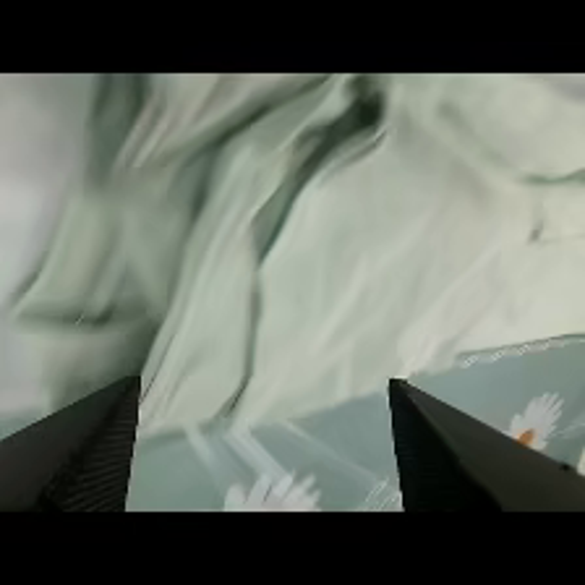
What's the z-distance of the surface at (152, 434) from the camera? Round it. About 28 centimetres
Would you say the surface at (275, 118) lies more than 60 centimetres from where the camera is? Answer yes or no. No
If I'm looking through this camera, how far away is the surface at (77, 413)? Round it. About 10 centimetres
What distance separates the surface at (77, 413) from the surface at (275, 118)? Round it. About 16 centimetres
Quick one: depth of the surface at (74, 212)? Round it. About 20 centimetres
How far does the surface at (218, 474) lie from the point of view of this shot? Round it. About 32 centimetres
